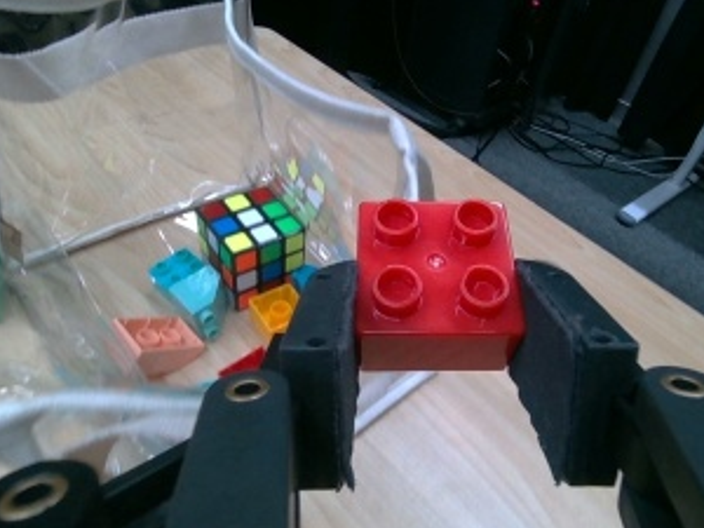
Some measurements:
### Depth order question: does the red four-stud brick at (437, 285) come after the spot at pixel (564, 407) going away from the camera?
Yes.

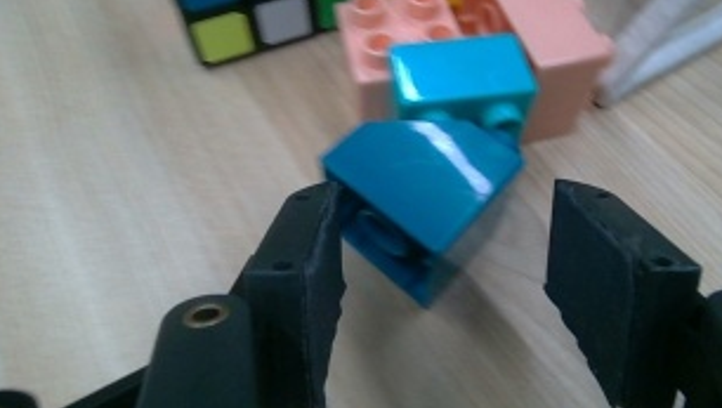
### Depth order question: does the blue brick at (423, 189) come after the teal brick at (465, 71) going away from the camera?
No.

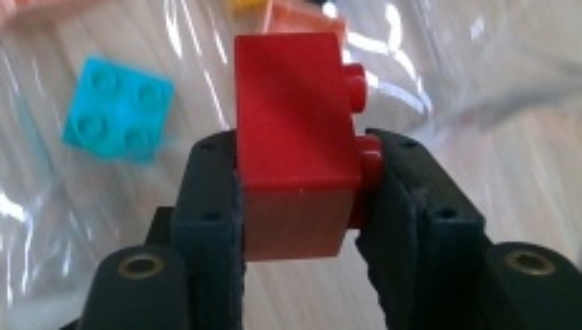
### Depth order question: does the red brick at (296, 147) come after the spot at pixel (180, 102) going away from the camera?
No.

